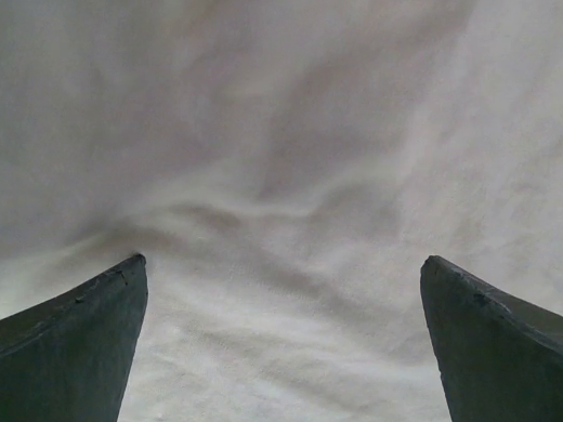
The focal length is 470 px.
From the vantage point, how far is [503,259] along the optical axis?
0.184 meters

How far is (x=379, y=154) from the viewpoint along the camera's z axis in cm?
15.9

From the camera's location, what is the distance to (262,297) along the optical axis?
6.81 inches

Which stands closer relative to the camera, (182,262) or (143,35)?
(143,35)

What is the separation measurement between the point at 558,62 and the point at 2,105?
0.178m

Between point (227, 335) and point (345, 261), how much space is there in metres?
0.053

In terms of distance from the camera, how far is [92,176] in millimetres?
147

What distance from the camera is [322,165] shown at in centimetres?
15.7

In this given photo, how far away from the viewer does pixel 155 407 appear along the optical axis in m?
0.184

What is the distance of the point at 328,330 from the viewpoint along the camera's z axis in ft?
0.602

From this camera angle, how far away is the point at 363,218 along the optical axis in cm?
16.7

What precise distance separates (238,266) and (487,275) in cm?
10.0

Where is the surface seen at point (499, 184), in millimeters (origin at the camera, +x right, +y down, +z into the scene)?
(81, -10, 171)

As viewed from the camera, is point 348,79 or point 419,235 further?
point 419,235

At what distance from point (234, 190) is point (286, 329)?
0.060 m

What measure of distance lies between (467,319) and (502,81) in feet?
0.292

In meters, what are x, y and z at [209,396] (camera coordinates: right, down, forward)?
(-0.029, 0.074, 0.187)

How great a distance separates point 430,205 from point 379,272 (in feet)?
0.104

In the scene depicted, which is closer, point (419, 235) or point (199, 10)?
point (199, 10)

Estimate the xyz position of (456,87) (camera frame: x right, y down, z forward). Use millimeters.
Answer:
(58, -41, 154)

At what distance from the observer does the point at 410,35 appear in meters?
0.145
